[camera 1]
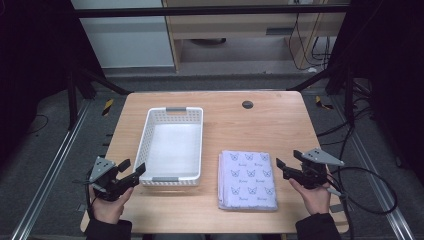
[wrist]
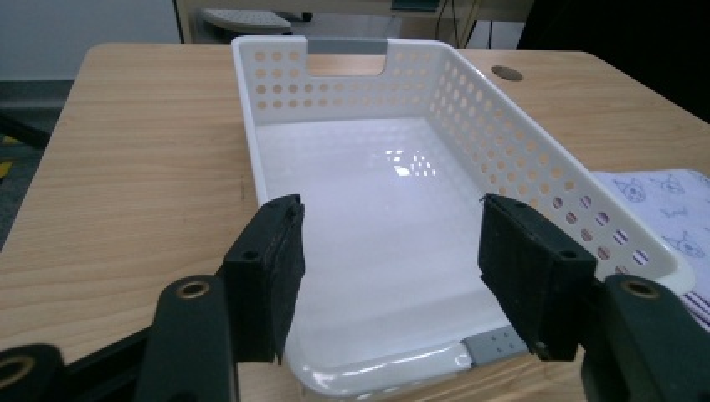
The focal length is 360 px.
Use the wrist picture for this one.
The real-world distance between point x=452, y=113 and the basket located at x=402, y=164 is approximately 3 inches.
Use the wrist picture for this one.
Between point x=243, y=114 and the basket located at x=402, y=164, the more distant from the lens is the basket located at x=402, y=164.
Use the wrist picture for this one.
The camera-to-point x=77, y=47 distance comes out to 46 inches.
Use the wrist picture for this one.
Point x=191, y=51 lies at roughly 18 inches from the camera.
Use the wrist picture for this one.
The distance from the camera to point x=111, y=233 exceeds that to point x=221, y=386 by 8 inches.
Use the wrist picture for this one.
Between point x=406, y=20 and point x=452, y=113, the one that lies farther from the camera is point x=406, y=20.
